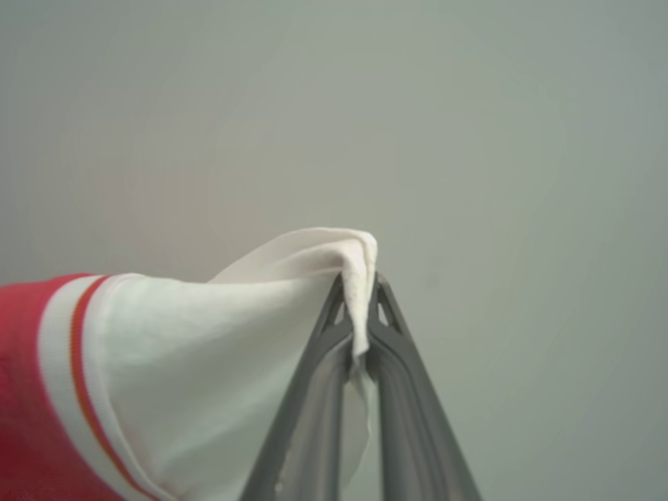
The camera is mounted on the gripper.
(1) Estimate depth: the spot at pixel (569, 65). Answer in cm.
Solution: 24.7 cm.
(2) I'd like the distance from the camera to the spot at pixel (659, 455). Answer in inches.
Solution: 12.2 in.
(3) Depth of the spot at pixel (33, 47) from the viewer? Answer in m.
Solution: 0.251 m.
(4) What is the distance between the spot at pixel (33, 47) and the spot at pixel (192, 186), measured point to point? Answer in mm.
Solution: 154 mm.
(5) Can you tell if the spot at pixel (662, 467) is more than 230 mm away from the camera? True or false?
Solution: True.
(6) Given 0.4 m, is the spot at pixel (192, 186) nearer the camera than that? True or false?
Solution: True.
